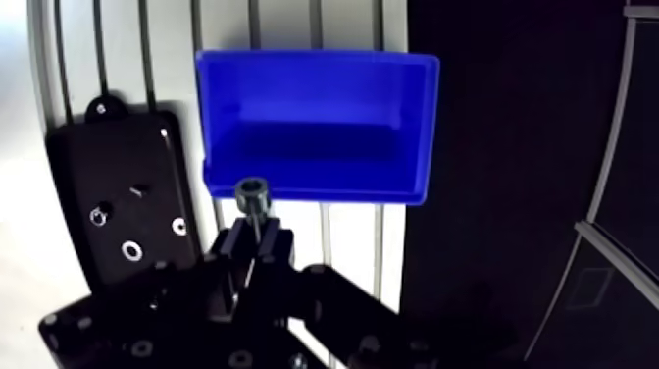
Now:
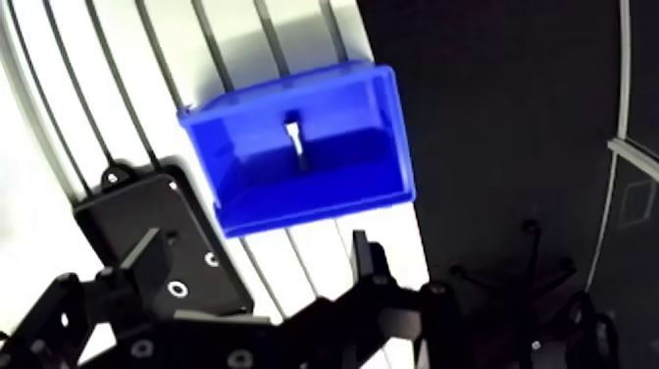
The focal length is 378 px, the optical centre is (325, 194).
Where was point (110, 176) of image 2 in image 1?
[99, 106]
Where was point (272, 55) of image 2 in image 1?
[310, 24]
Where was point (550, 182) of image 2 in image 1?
[511, 250]
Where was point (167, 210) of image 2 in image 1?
[148, 158]
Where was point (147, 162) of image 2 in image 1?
[143, 101]
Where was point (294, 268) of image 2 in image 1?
hidden
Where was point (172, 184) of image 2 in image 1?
[163, 131]
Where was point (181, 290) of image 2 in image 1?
[136, 254]
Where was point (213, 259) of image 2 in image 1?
[181, 227]
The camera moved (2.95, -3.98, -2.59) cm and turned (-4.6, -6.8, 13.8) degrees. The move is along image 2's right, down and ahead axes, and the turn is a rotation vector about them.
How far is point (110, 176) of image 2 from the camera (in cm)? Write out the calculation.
In image 1: (99, 106)
Lens distortion: too large to triangulate
Depth by eye ≈ 33.4 cm
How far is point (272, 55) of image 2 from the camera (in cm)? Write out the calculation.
In image 1: (310, 24)
Lens distortion: too large to triangulate
Depth by eye ≈ 29.7 cm
